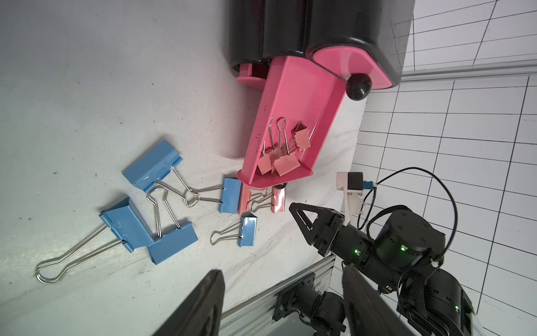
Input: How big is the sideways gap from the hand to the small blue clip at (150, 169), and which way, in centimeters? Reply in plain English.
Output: To line the gripper up with the small blue clip at (150, 169), it needs to move 13.2 centimeters left.
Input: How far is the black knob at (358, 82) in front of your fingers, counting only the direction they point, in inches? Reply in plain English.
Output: The forward distance from the fingertips along the gripper's pointing direction to the black knob at (358, 82) is 7.2 inches.
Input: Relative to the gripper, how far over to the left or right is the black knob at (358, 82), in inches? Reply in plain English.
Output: Laterally, the black knob at (358, 82) lies away from the gripper tips by 3.9 inches right.
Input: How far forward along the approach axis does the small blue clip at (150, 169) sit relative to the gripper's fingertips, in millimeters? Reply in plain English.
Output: Along the tool axis, the small blue clip at (150, 169) sits beyond the tool tip by 112 millimeters.
